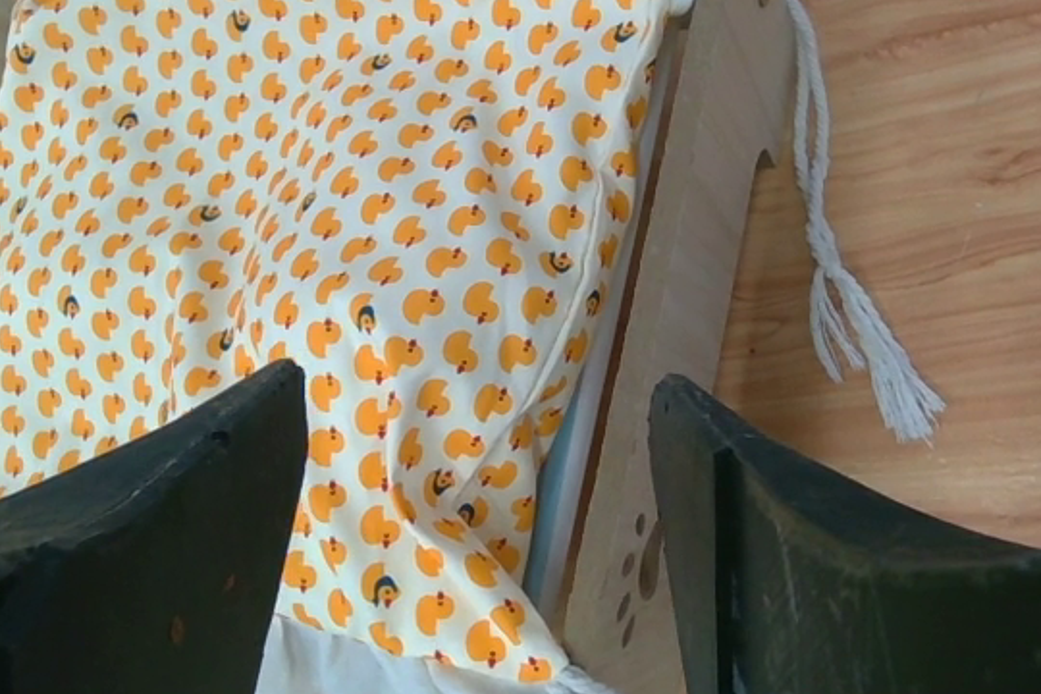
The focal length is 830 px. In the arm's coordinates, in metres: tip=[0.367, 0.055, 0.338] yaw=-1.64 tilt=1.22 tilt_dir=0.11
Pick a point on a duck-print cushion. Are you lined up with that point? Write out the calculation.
Duck-print cushion: pixel (309, 176)
Going straight down, the gripper lands at: (774, 481)
Offset right in the image ≈ -0.176 m
Offset up in the image ≈ 0.138 m
Image right, in the arm's axes = (cos(yaw), sin(yaw)) = (cos(-1.64), sin(-1.64)) = (-0.069, -0.998)
Image up, in the arm's axes = (-sin(yaw), cos(yaw)) = (0.998, -0.069)
Move = offset right × image right + offset up × image up = -0.176 × (-0.069, -0.998) + 0.138 × (0.998, -0.069) = (0.150, 0.166) m
Goal = tip + move = (0.367, 0.055) + (0.150, 0.166) = (0.517, 0.221) m
Distance to move = √(0.150² + 0.166²) = 0.224 m
Lined up (within 0.02 m)? 0.224 ≥ 0.02, so no
